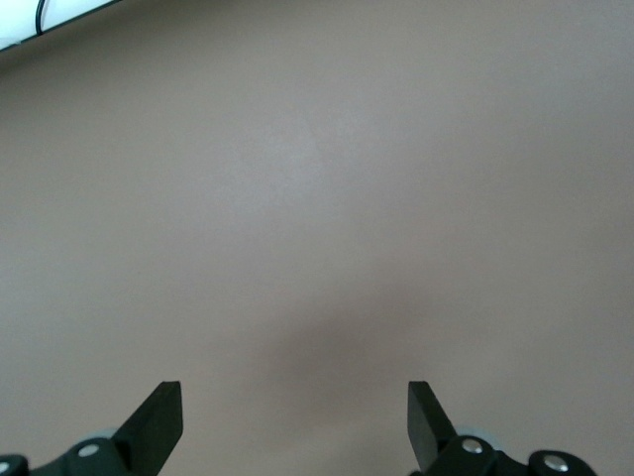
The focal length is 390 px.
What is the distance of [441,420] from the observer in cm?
11.7

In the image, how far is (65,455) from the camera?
0.333 feet

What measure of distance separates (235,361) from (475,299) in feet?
1.060

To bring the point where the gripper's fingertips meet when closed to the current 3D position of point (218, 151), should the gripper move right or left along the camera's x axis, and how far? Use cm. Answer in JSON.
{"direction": "left", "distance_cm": 12.0}

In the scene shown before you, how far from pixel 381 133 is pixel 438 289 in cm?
21.2

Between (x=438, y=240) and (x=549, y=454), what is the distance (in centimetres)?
40.7

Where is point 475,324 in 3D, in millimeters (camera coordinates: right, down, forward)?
(202, 107, 496)

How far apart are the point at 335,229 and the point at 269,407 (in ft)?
0.815

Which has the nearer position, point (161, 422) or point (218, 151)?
point (161, 422)

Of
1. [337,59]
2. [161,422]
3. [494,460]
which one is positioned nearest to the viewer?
[494,460]

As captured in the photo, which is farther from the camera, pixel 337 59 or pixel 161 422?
pixel 337 59

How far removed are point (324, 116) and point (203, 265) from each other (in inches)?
9.67

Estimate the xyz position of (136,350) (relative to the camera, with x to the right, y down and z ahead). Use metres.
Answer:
(-0.241, 0.142, 0.500)

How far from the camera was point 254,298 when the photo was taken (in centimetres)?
49.6

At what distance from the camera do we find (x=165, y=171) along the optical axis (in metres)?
0.494

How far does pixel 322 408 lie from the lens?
50.2cm

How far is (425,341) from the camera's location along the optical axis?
1.634 feet

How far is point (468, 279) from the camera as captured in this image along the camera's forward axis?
49.4cm

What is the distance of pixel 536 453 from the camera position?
0.099m

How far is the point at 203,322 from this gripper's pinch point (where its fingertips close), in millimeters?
365

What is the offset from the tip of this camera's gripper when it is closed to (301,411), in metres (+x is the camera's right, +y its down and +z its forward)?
(-0.014, 0.159, 0.339)

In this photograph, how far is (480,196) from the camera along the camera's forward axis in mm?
488

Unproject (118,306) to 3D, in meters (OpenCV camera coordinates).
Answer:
(-0.264, 0.084, 0.499)

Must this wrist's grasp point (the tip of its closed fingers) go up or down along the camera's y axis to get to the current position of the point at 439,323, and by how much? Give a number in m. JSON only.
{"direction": "down", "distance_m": 0.043}

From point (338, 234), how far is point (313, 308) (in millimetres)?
101

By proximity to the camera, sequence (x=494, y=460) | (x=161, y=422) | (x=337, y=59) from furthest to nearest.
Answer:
(x=337, y=59)
(x=161, y=422)
(x=494, y=460)
